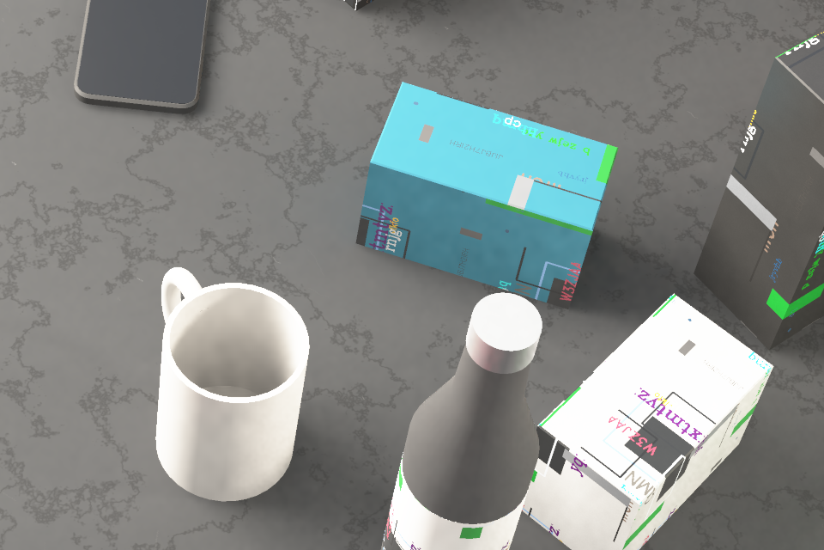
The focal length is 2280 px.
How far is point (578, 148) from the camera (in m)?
1.23
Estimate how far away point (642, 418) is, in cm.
112.9
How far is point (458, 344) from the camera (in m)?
1.24
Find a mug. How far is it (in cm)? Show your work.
Position in the image: (233, 363)
Opposite edges: (228, 500), (236, 282)
Size in pixels = √((236 − 228)² + (500 − 282)²) = 218 px
Actual size ≈ 11.3 cm
Depth = focal length × actual size / size in pixels = 2280 × 11.3 / 218 = 118.2 cm
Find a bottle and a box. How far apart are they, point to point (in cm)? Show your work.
Bottle: at (472, 441), depth ≈ 99.8 cm
Box: at (484, 194), depth ≈ 120.6 cm
Gap in the image plane ≈ 11.6 cm
Depth gap = 120.6 − 99.8 = 20.8 cm
Distance = √(gap in the image plane² + depth gap²) = √(11.6² + 20.8²) = 23.8 cm
